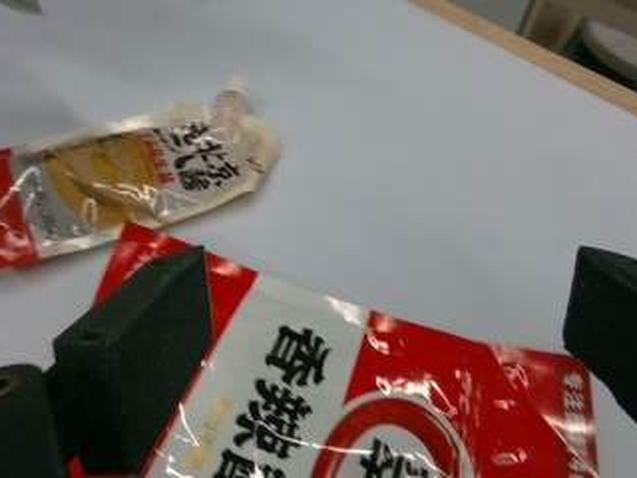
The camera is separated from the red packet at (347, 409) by 178 mm.
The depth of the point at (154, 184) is 236 mm.
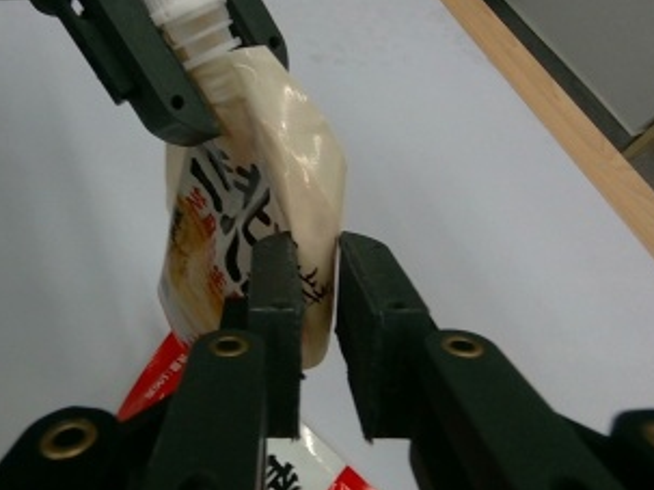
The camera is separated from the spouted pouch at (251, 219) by 112 mm.
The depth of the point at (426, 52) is 474 mm.
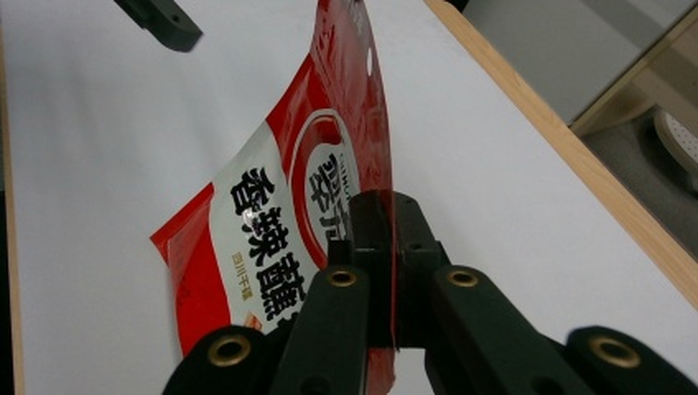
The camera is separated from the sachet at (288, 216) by 179 mm.
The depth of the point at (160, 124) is 307 mm.
